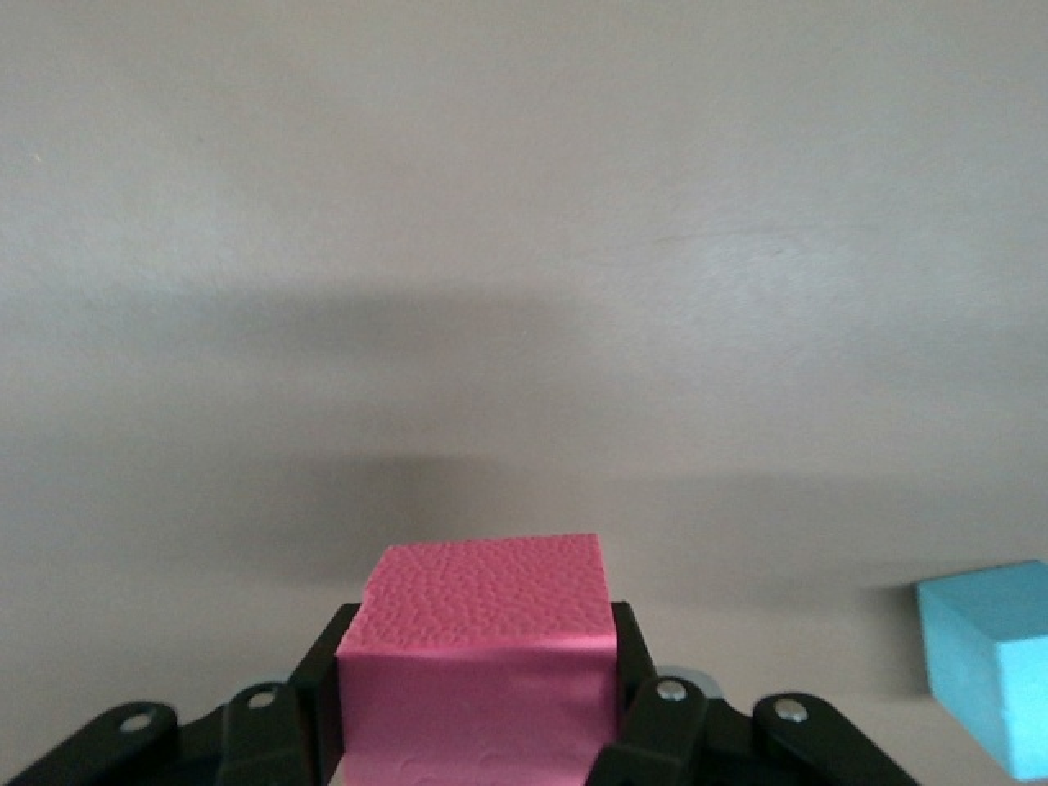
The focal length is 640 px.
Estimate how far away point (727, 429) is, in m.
0.298
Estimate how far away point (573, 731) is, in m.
0.133
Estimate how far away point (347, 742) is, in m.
0.132
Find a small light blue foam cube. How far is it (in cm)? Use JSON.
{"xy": [993, 654], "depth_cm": 25.5}
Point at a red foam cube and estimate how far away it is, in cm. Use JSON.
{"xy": [474, 664], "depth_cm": 13.2}
